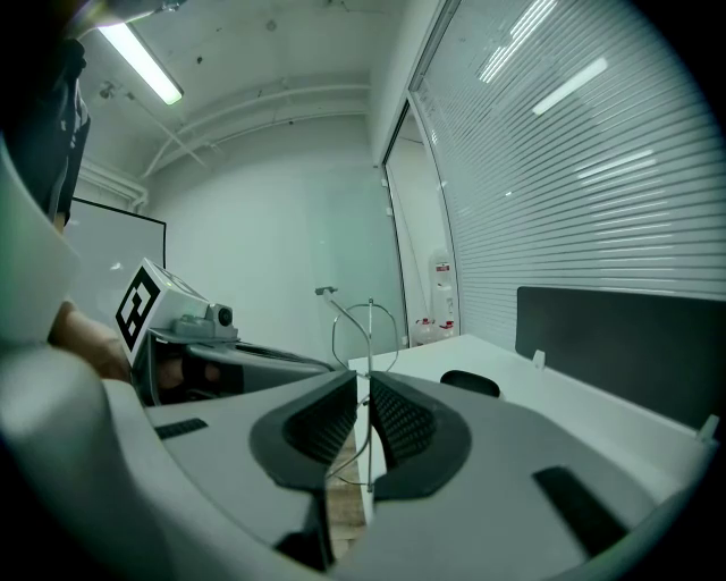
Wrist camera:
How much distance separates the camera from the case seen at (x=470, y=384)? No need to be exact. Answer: 38 centimetres
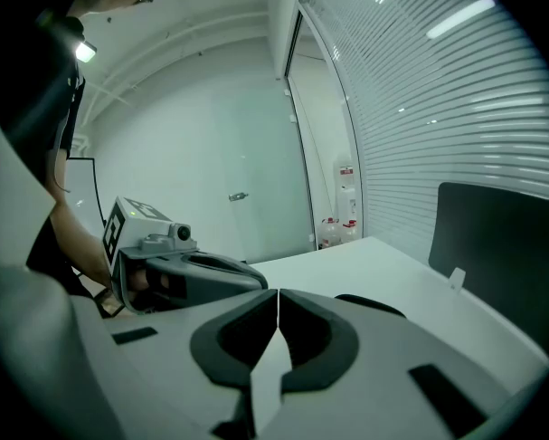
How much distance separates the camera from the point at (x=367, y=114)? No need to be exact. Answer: 40 centimetres
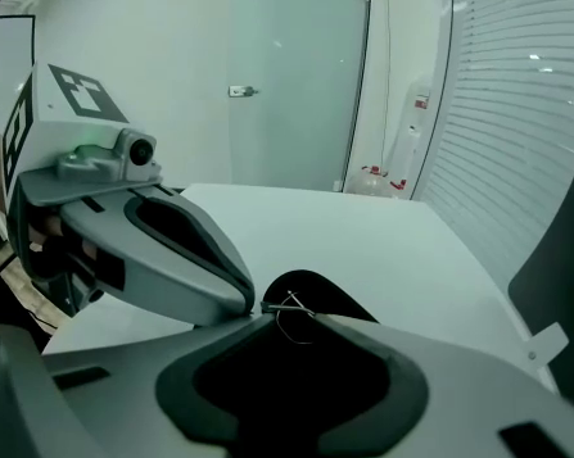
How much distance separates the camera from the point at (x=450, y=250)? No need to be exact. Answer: 30 centimetres
